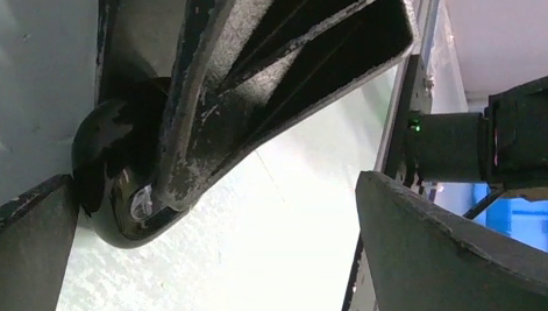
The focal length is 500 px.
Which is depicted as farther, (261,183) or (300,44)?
(261,183)

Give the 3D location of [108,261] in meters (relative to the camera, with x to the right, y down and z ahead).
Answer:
(-0.056, 0.036, 0.166)

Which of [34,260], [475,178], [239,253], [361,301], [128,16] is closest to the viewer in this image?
[34,260]

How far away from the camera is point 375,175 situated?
143 millimetres

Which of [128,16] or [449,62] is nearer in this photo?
[128,16]

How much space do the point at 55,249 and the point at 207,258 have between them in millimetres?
96

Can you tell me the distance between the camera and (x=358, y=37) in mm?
135

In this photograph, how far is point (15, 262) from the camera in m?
0.102

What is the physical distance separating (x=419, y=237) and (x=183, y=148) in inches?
2.26

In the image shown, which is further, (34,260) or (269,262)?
(269,262)

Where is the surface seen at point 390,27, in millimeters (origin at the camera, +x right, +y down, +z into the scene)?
(30, -33, 131)

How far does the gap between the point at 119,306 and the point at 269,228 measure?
0.107m

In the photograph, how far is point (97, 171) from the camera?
131 mm

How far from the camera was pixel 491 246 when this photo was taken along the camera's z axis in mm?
94

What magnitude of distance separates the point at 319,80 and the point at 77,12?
0.081m

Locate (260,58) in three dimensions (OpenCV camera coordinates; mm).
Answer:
(-4, -24, 123)

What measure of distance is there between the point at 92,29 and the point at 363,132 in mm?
271

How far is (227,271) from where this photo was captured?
0.229 m

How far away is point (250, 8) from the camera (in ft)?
0.375

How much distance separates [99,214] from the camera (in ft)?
0.450

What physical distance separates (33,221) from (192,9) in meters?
0.060

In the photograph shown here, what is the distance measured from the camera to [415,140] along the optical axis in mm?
455

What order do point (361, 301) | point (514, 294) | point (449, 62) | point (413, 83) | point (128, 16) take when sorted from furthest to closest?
point (449, 62)
point (413, 83)
point (361, 301)
point (128, 16)
point (514, 294)
